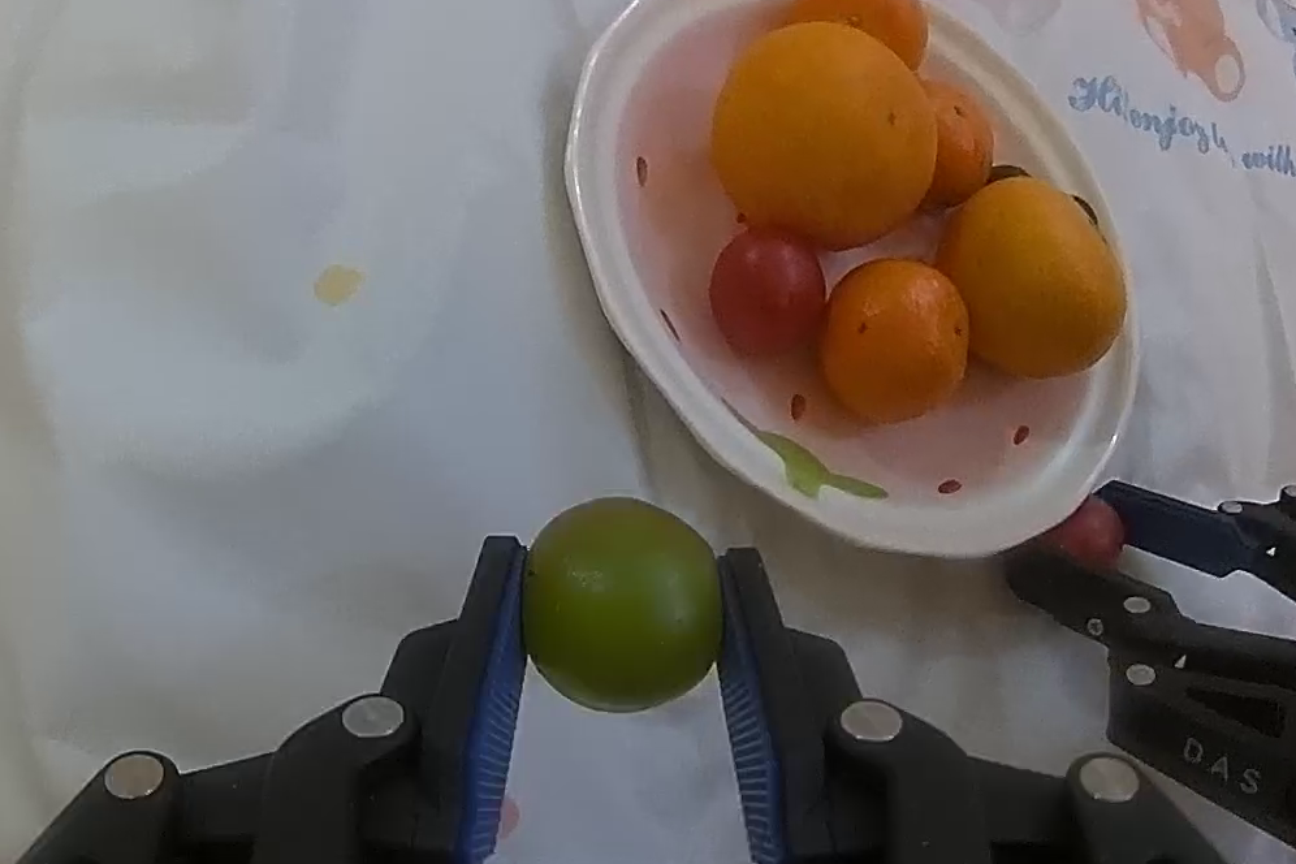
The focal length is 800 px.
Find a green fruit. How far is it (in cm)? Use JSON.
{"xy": [623, 590], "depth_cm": 10.5}
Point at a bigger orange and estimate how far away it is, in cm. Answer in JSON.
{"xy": [825, 138], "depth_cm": 18.7}
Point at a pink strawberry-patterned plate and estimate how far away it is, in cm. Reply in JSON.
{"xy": [971, 478], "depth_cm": 21.0}
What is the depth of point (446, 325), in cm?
17.9
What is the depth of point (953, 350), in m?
0.195
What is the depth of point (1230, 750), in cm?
10.8
